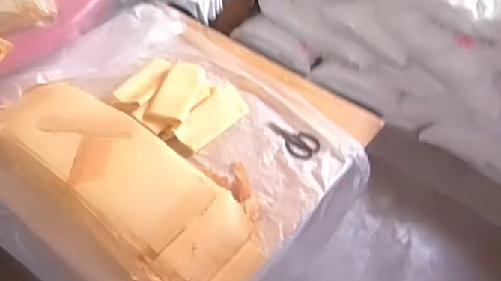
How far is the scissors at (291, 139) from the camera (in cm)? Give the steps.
Opposite edges: (268, 127), (319, 142)
True span across the line of sight ≈ 16.2 cm
Apparent span = √((319 − 268)² + (142 − 127)²) = 53 px
Focal length ≈ 450 px
Distance from the camera = focal length × true span ÷ apparent span = 450 × 16.2 ÷ 53 = 137.5 cm
